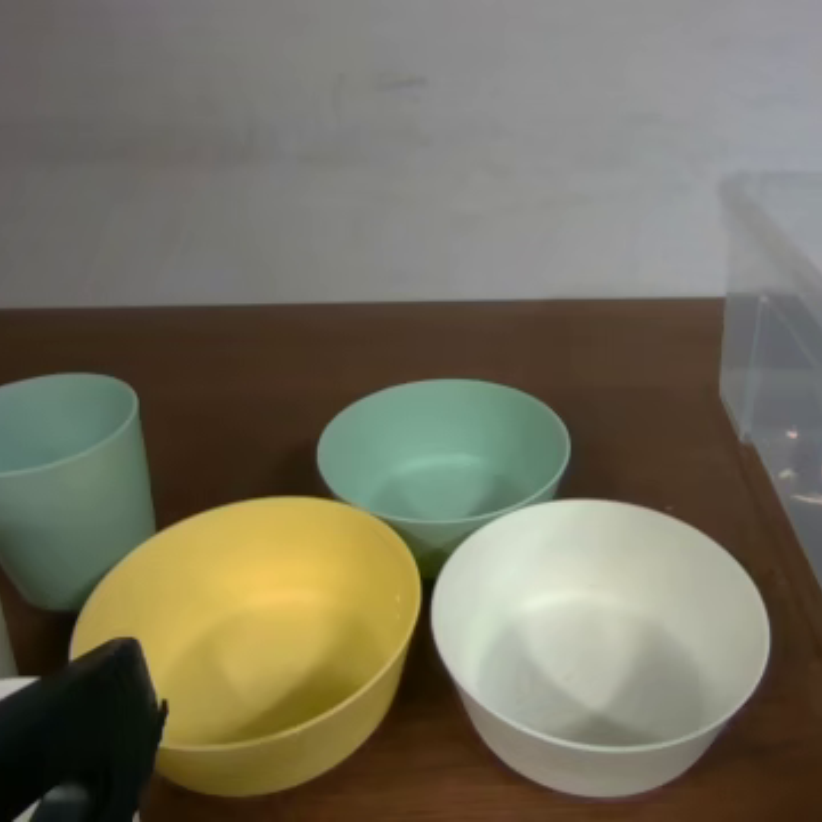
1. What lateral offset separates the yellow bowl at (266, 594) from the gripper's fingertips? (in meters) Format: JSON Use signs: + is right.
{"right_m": -0.109}
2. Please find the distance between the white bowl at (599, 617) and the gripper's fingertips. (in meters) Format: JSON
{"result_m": 0.233}
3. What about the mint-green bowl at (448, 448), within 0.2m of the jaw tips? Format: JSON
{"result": false}
